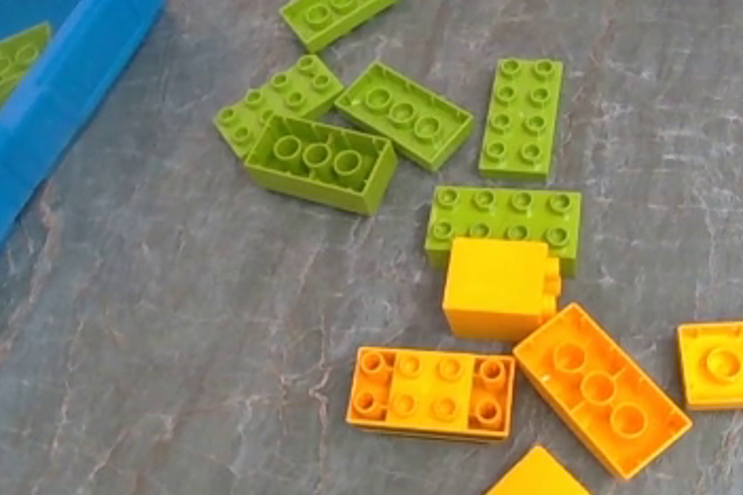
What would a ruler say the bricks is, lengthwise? around 6.5 centimeters
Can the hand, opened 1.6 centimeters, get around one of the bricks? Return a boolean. False
